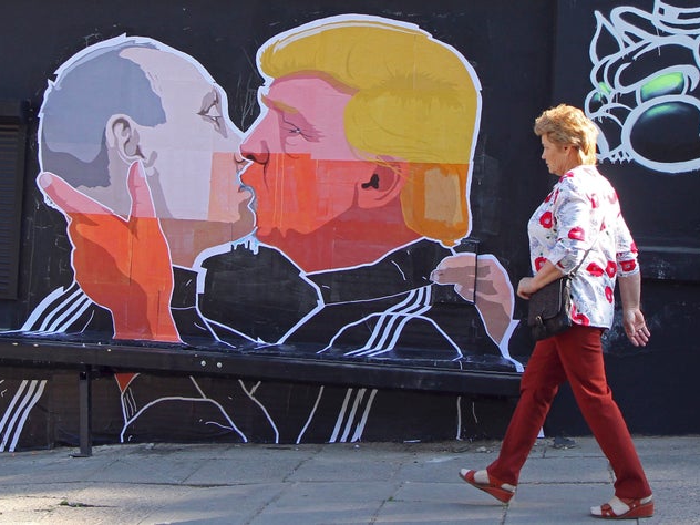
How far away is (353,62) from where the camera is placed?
6242 millimetres

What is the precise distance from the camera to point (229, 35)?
646 centimetres

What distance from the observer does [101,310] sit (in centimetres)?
673

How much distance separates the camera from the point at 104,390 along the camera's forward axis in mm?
6768

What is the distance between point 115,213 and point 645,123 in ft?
11.5

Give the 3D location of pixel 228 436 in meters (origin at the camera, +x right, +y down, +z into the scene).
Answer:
(-0.82, 1.17, 6.55)

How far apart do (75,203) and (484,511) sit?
3.65 meters

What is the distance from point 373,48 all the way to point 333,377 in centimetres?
210

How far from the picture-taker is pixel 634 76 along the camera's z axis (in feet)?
18.9

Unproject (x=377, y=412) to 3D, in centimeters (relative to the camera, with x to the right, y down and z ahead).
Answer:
(18, 97, 629)

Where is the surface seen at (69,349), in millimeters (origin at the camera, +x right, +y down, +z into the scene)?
(-1823, 564, 6332)

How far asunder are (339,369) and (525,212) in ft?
4.97

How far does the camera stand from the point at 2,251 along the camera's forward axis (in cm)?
689

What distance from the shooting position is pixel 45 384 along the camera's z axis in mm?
6878

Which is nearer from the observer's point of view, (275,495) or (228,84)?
(275,495)

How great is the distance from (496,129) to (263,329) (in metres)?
2.01

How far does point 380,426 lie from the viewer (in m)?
6.29

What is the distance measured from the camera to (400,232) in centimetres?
621

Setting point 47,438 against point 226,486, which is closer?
point 226,486

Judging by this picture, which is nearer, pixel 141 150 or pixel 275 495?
pixel 275 495

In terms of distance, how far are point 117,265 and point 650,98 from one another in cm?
363
